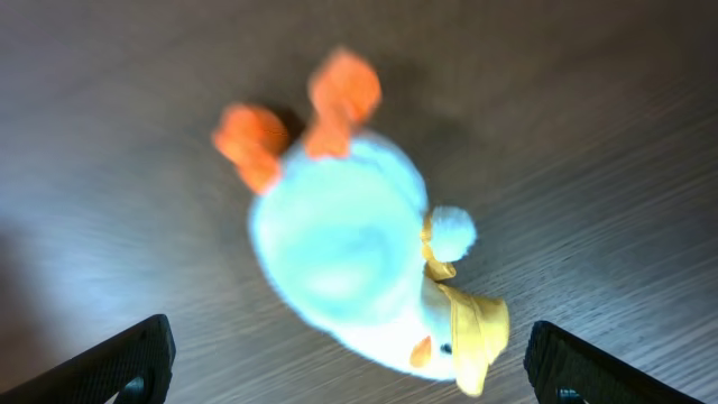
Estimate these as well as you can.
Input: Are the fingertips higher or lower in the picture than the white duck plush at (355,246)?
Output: lower
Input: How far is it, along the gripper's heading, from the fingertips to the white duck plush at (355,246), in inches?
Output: 1.7 inches
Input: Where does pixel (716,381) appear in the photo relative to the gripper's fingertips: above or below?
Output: below
